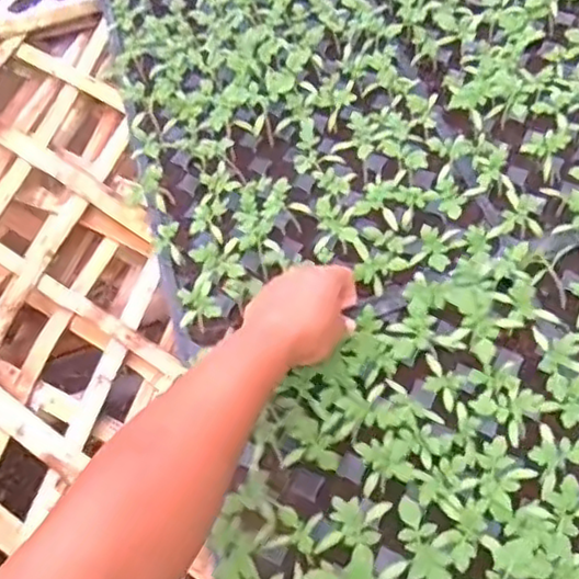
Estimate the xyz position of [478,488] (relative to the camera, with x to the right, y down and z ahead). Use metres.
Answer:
(0.118, 0.124, 0.448)

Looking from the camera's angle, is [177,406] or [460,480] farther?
[460,480]

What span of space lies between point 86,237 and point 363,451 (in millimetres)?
421

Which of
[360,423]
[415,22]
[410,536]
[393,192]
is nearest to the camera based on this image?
[410,536]

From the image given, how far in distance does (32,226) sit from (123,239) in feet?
0.42

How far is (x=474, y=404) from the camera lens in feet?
1.59

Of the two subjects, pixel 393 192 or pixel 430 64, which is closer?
pixel 393 192

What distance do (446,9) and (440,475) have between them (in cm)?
46.0

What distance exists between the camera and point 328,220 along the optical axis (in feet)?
1.92

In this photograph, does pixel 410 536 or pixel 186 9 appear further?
pixel 186 9

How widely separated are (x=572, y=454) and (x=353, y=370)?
155mm

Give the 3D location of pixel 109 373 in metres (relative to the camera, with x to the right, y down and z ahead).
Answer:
(-0.156, 0.073, 0.636)

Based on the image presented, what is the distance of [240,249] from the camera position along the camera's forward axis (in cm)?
58.9

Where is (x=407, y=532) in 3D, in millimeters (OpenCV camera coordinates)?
(71, 147, 436)

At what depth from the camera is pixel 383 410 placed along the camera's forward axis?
48.7 cm

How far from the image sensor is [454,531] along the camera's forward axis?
1.434 feet

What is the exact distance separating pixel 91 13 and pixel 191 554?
2.422 ft

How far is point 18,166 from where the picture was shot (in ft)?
2.57

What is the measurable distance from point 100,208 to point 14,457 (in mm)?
258

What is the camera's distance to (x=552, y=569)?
0.41m

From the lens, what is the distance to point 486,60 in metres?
0.68

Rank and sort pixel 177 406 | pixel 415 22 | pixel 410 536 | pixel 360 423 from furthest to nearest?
1. pixel 415 22
2. pixel 360 423
3. pixel 410 536
4. pixel 177 406

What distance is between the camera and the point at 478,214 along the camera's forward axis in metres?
0.64
